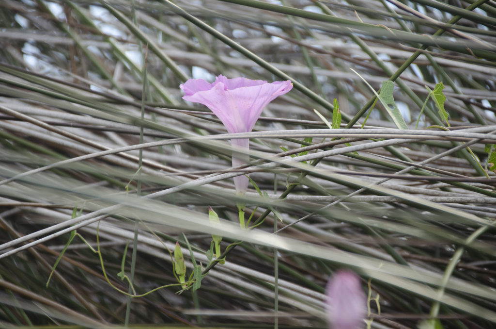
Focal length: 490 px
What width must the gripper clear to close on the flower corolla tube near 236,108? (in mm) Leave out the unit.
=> 60
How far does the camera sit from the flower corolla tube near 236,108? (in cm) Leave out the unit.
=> 27
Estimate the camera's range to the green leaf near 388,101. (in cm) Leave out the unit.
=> 25
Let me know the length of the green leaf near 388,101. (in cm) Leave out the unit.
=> 4
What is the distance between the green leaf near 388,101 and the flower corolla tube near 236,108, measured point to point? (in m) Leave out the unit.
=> 0.08
